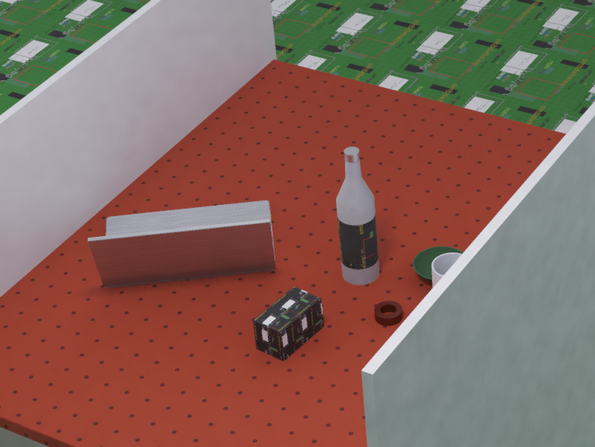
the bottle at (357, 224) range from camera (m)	3.50
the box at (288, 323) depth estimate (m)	3.39
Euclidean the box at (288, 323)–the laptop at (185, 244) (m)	0.28
